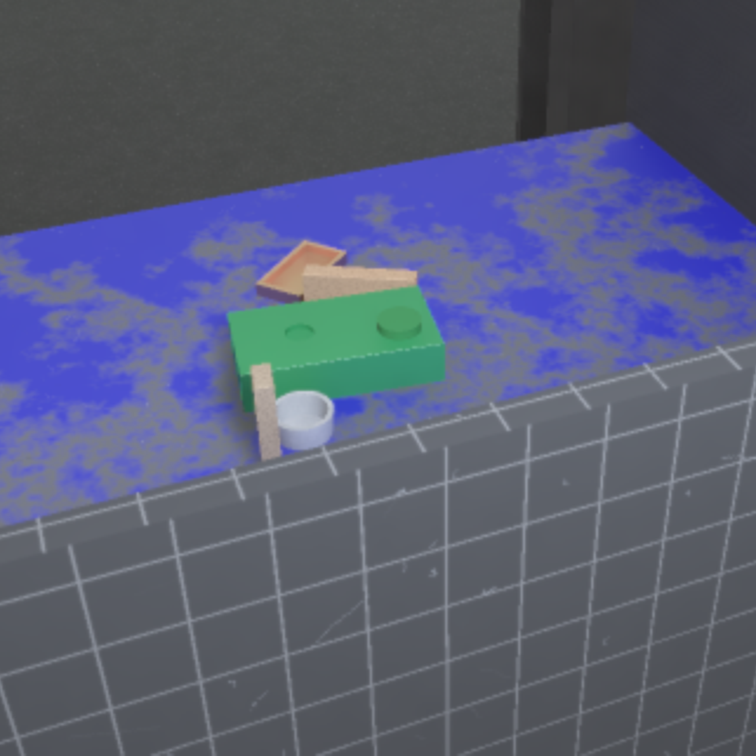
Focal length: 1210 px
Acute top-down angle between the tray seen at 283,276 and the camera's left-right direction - 61°
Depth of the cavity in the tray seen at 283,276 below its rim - 0.009 meters
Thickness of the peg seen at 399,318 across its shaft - 0.041 meters
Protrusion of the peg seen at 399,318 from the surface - 0.009 meters
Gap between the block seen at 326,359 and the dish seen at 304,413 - 0.012 meters
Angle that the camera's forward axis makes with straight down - 53°
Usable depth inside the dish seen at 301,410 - 0.021 meters
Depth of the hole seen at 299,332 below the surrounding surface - 0.005 meters
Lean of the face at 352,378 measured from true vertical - 0°
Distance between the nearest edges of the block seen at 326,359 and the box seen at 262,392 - 0.059 meters
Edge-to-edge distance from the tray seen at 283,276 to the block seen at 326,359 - 0.053 meters
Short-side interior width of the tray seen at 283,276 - 0.042 meters
